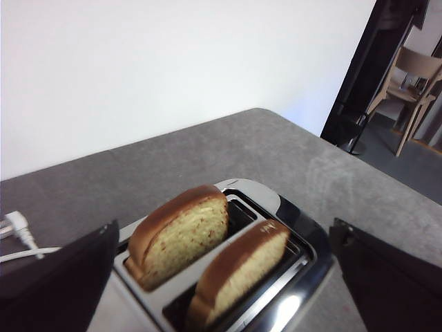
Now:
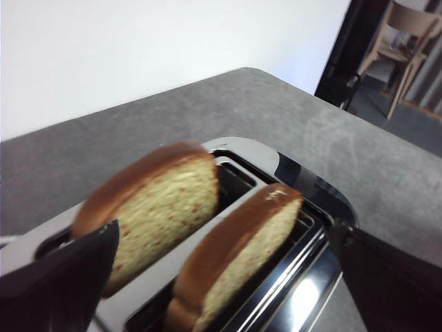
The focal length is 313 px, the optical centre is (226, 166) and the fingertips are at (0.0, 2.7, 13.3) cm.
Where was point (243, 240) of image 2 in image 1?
[244, 258]
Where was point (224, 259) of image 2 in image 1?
[230, 270]
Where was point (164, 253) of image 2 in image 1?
[186, 266]
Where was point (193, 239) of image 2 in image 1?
[207, 257]
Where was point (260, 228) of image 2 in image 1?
[256, 251]
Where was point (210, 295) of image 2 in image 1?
[220, 294]
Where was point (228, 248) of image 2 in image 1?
[233, 263]
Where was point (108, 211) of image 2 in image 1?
[155, 232]
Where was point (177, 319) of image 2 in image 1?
[197, 310]
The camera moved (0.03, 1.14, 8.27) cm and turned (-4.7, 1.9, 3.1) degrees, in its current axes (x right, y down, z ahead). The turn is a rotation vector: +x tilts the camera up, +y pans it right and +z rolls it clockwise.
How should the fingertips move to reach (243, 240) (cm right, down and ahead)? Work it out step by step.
Match in image 1: (244, 258)
Lens distortion: small, but there's too little parallax to triangulate reliably
Estimated depth ≈ 15.8 cm
Right of the camera = (x − centre x) × depth / focal length = (243 − 226) × 15.8 / 313 = 0.9 cm
Down from the camera = (y − centre y) × depth / focal length = (240 − 166) × 15.8 / 313 = 3.7 cm
From the fingertips = (right, down, depth) − fingertips = (0.9, 3.7, 15.8) − (0.0, 2.7, 13.3) = (0.9, 1.0, 2.5) cm
Is that point where the fingertips would close? no
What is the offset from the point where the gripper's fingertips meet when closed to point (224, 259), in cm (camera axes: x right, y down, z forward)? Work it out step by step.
Match in image 1: (230, 270)
Lens distortion: small
Corrected for the turn = (230, 270) rotated by (4.7, -1.9, -3.1) degrees = (224, 242)
Disparity in y = 242 − 259 = -17 px
Pixels from centre = 242 − 166 = 76 px
Depth = (focal length × move down − pixels from centre × move ahead) / disparity = (313 × 1.14 − 76 × 8.27) / (-17) = (356.82 − 628.52) / (-17) = -271.7 / (-17) = 16.0 cm
Right of the camera = (x − centre x) × depth / focal length = (224 − 226) × 16.0 / 313 = -0.1 cm
Down from the camera = (y − centre y) × depth / focal length = (259 − 166) × 16.0 / 313 = 4.8 cm
From the fingertips = (right, down, depth) − fingertips = (-0.1, 4.8, 16.0) − (0.0, 2.7, 13.3) = (-0.1, 2.1, 2.7) cm
Is that point where the fingertips would close? no
